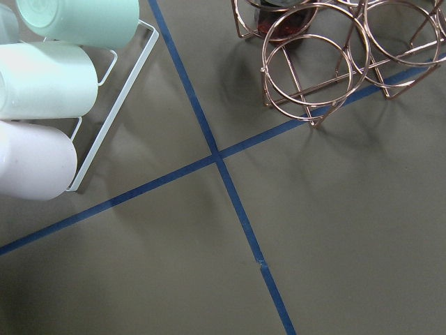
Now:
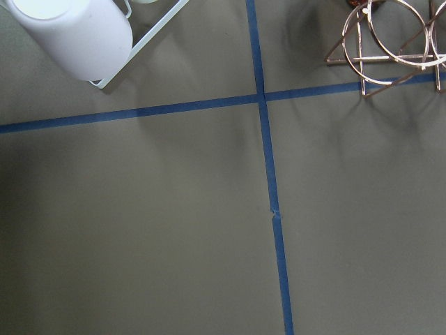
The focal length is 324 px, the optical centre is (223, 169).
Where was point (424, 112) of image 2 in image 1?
[380, 122]
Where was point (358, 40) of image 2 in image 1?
[292, 76]
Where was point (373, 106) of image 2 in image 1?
[326, 132]
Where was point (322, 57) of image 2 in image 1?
[261, 103]
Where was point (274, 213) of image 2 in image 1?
[260, 264]
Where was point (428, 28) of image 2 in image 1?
[346, 51]
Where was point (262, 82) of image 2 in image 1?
[213, 142]
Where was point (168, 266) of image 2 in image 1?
out of view
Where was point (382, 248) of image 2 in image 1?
[381, 271]
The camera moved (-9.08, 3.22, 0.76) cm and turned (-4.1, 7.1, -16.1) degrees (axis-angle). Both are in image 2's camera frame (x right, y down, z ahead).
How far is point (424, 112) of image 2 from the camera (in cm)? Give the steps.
Same point in image 1: (380, 122)
Lens distortion: small
With the camera's turn undone = (380, 122) rotated by (4.1, -7.1, 16.1) degrees = (344, 140)
Shift in x = 344 - 424 = -80 px
Pixels from centre = 344 - 223 = 121 px
Depth = (focal length × move right - pixels from centre × move ahead) / shift = (324 × (-9.08) - 121 × 0.76) / (-80) = (-2941.92 - 91.96) / (-80) = -3033.88 / (-80) = 37.9 cm
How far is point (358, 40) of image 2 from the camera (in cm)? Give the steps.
Same point in image 1: (292, 76)
Lens distortion: small
With the camera's turn undone = (292, 76) rotated by (4.1, -7.1, 16.1) degrees = (278, 71)
Shift in x = 278 - 358 = -80 px
Pixels from centre = 278 - 223 = 55 px
Depth = (focal length × move right - pixels from centre × move ahead) / shift = (324 × (-9.08) - 55 × 0.76) / (-80) = (-2941.92 - 41.8) / (-80) = -2983.72 / (-80) = 37.3 cm
